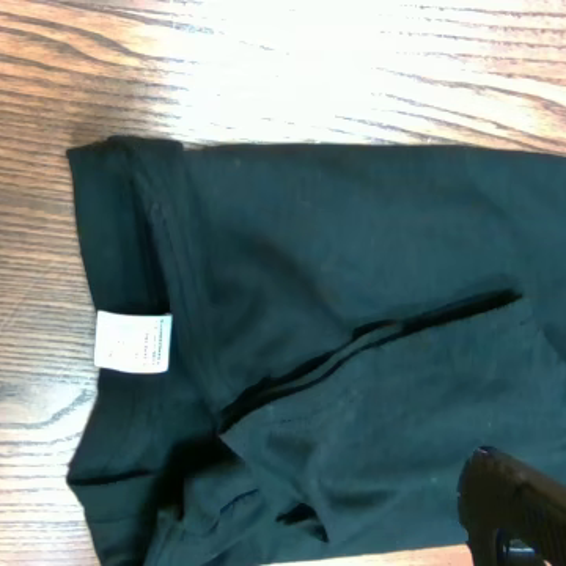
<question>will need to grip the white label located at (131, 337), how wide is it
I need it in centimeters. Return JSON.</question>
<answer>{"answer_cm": 3.2}</answer>
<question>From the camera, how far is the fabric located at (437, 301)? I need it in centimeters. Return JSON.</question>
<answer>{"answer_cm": 25.0}</answer>
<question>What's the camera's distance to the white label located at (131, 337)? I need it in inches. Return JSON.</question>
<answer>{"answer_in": 8.7}</answer>
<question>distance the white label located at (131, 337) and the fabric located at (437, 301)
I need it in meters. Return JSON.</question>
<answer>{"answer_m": 0.148}</answer>
